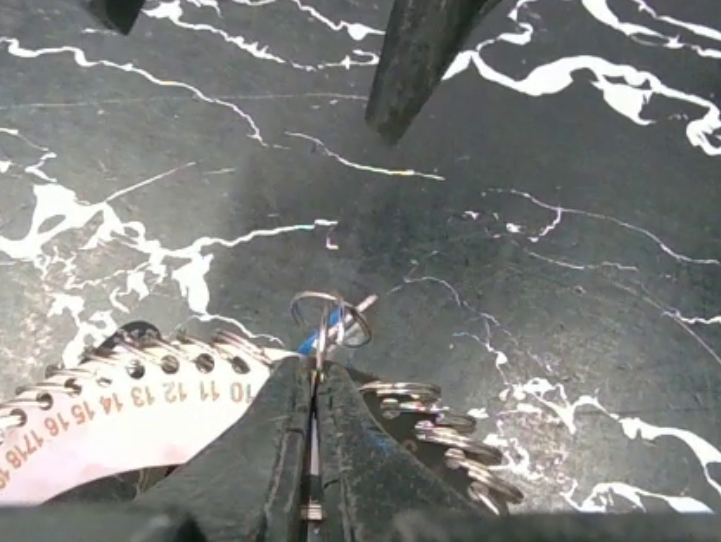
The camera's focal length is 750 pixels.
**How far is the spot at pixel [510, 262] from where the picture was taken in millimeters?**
About 234 mm.

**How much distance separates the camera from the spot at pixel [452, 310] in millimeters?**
About 226 mm.

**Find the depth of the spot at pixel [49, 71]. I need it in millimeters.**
About 254 mm.

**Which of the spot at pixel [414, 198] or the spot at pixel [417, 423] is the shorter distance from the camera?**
The spot at pixel [417, 423].

